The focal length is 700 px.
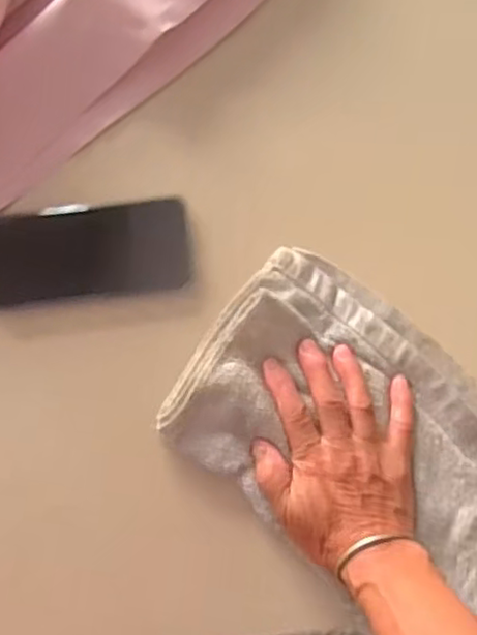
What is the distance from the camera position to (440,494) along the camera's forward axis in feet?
1.823

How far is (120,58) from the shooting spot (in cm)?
56.6

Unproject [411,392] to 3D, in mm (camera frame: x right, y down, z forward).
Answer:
(130, 58, 564)

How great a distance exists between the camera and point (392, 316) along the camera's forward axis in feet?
1.897

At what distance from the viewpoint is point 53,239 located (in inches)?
21.96

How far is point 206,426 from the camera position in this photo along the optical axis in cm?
54.0

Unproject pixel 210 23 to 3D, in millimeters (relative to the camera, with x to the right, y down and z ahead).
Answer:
(-27, -242, 576)

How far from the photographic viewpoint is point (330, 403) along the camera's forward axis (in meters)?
0.548

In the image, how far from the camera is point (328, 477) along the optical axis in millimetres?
524

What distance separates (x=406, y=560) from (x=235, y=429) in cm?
14.8

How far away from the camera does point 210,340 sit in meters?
0.553

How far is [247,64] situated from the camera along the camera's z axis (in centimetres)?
60.0

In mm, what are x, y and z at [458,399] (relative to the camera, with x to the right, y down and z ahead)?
(165, 64, 565)
